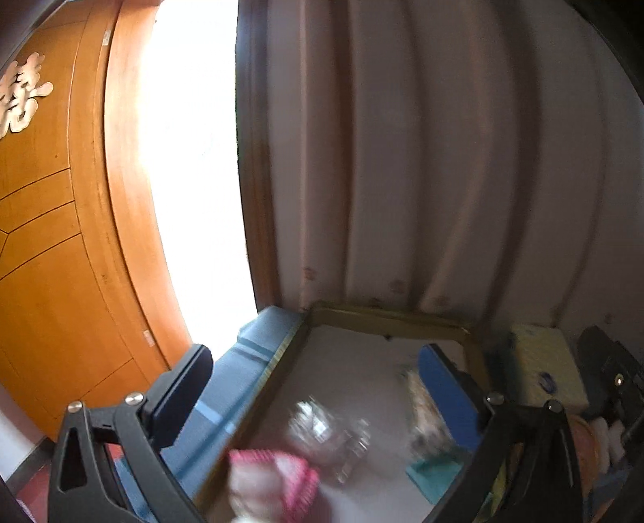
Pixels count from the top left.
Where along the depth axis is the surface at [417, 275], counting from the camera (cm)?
26.4cm

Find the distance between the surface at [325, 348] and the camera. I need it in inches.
10.6in

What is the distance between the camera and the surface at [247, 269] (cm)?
42.0cm

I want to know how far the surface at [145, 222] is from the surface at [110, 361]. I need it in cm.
60.4cm

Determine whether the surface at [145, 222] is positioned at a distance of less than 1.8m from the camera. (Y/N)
Y

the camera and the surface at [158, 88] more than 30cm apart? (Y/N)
Y

